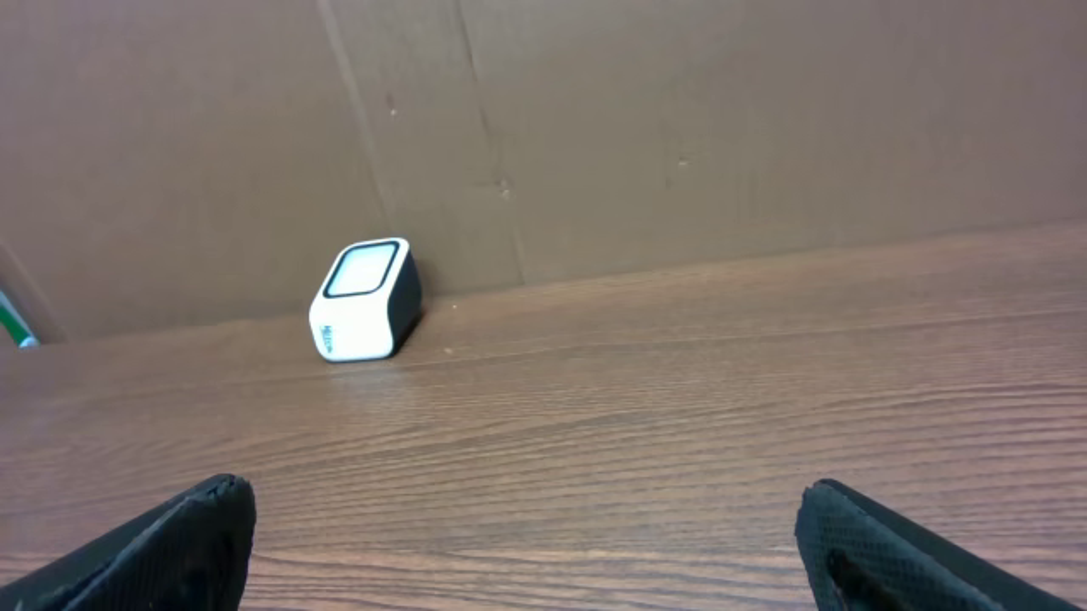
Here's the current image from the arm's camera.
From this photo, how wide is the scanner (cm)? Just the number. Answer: 11.8
